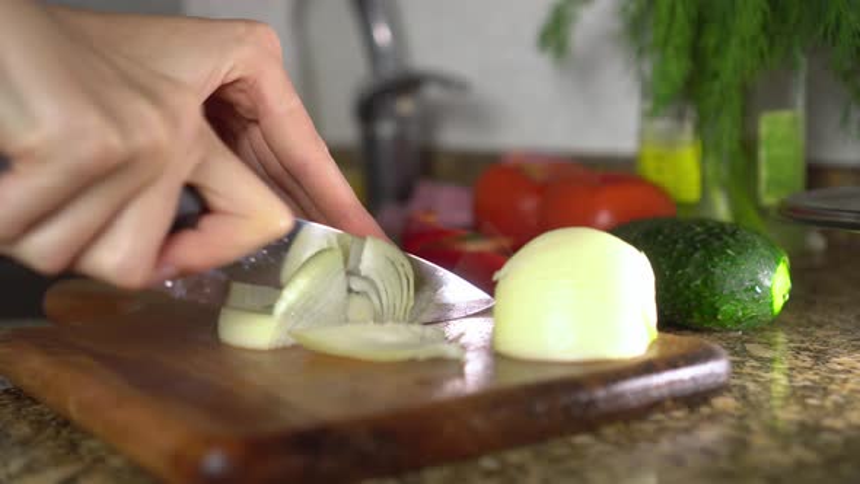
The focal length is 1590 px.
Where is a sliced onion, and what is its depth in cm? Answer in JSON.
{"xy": [381, 341], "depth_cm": 66.6}
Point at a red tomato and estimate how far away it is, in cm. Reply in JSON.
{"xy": [602, 201], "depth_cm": 95.4}
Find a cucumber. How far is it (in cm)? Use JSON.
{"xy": [712, 271], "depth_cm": 74.0}
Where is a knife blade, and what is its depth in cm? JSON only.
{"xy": [429, 277], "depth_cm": 74.0}
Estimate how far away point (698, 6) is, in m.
0.90
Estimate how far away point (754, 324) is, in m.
0.76
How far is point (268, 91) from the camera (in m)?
0.73
